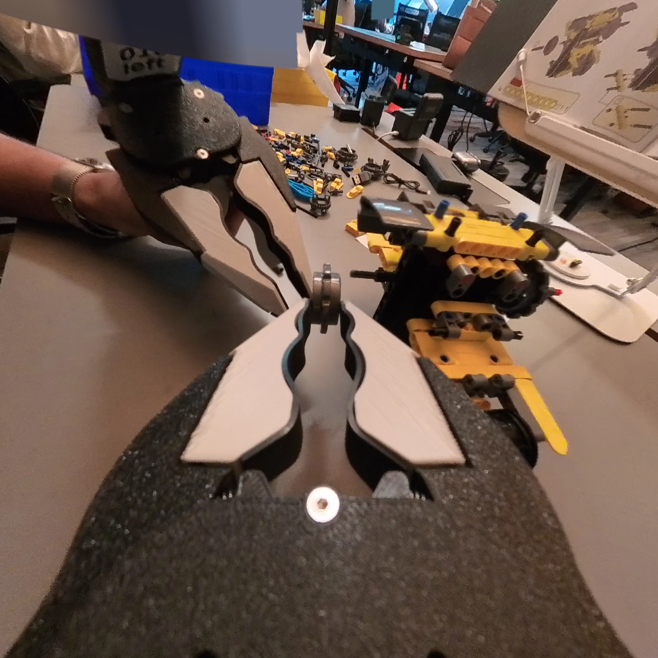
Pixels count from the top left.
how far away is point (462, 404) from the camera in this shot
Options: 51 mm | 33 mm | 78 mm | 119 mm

78 mm

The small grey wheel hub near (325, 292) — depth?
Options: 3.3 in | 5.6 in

5.6 in

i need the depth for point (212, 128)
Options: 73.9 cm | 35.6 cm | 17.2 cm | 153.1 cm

17.2 cm

